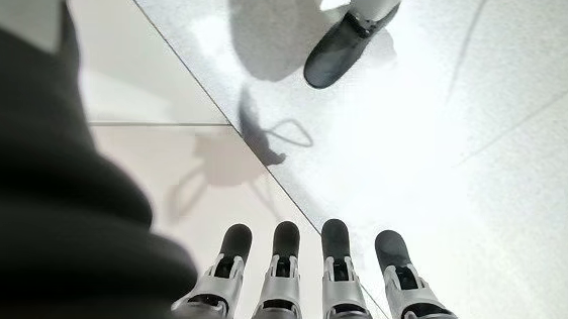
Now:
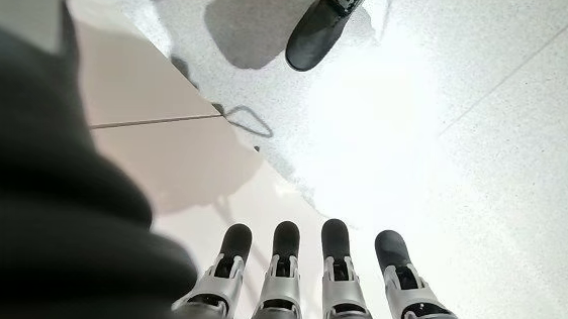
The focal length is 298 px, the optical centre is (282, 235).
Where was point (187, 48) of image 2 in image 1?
[205, 56]
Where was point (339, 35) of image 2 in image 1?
[358, 56]
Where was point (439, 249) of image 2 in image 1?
[445, 285]
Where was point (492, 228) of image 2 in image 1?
[505, 270]
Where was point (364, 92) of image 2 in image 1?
[380, 115]
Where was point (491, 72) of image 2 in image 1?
[517, 107]
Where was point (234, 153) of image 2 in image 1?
[235, 164]
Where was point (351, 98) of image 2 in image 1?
[366, 120]
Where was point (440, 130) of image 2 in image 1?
[457, 162]
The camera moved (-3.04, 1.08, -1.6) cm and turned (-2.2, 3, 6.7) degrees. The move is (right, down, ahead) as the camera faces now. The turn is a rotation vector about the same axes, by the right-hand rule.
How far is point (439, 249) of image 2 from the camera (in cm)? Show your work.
In image 1: (445, 285)
Lens distortion: small
With the camera's turn undone = (445, 285) rotated by (2.2, -3, -6.7) degrees = (429, 254)
Disparity in x = 429 − 439 = -10 px
Pixels from centre = 429 − 282 = 147 px
Depth = (focal length × move right − pixels from centre × move ahead) / disparity = (298 × (-3.04) − 147 × (-1.6)) / (-10) = (-905.92 − (-235.2)) / (-10) = -670.72 / (-10) = 67.1 cm
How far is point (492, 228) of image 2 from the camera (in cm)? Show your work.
In image 1: (505, 270)
Lens distortion: small
With the camera's turn undone = (505, 270) rotated by (2.2, -3, -6.7) degrees = (483, 233)
Disparity in x = 483 − 492 = -9 px, too small to triangulate
Estimated depth ≈ 63.8 cm
